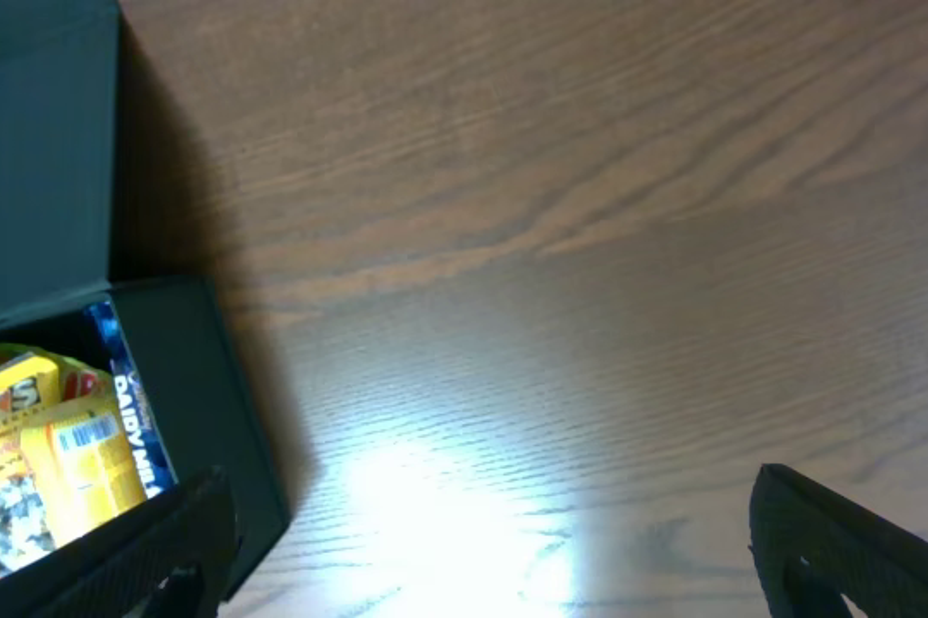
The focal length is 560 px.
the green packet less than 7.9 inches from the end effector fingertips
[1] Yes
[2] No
2

